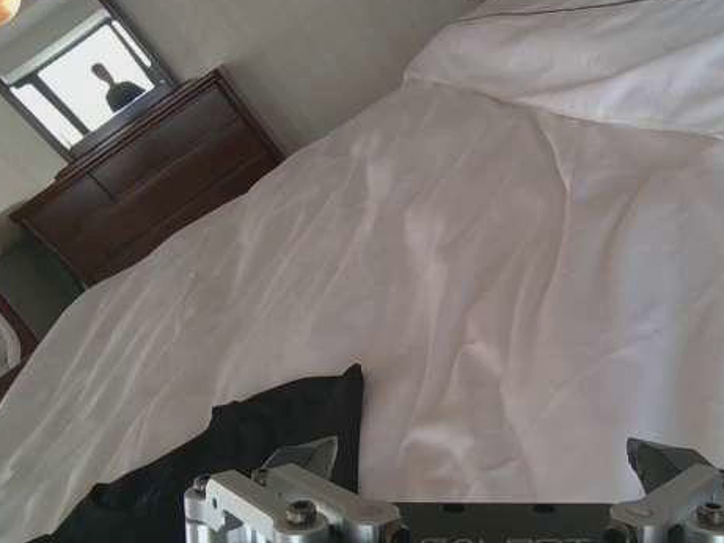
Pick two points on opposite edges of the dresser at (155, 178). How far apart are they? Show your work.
Physical span ≈ 112.9 cm
Edge pixels: (52, 251), (250, 112)
Span in the image = √((250 - 52)² + (251 - 112)²) = 242 px
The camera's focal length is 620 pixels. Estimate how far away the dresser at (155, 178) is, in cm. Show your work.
Depth = focal length × physical span / span in the image = 620 × 112.9 / 242 = 289.2 cm
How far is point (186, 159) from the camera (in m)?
2.869
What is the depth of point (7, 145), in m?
3.032
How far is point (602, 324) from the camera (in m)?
0.449
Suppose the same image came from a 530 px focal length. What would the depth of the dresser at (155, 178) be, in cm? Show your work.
Depth = focal length × physical span / span in the image = 530 × 112.9 / 242 = 247.3 cm
